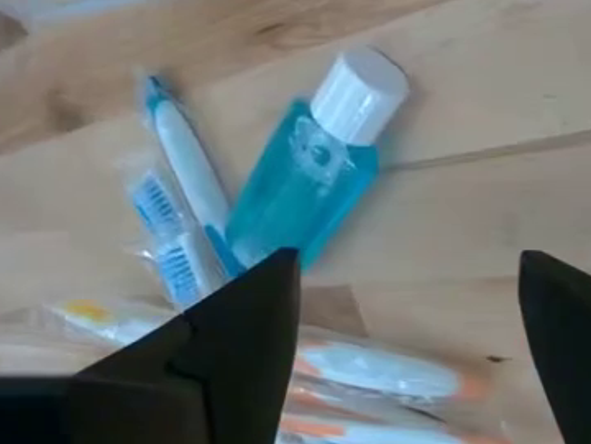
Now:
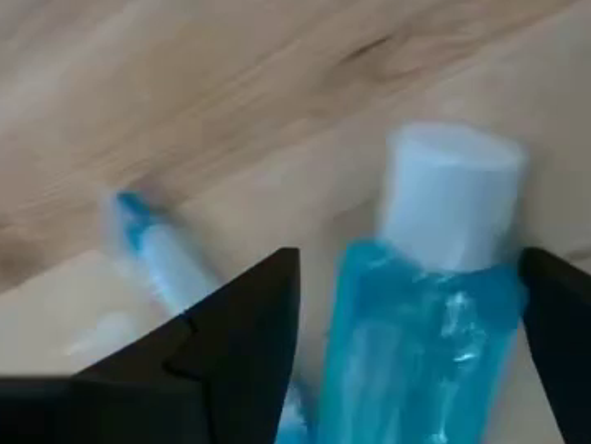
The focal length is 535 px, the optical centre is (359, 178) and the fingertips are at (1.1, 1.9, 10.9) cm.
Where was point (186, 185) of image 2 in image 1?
[185, 81]
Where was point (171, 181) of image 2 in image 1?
[178, 77]
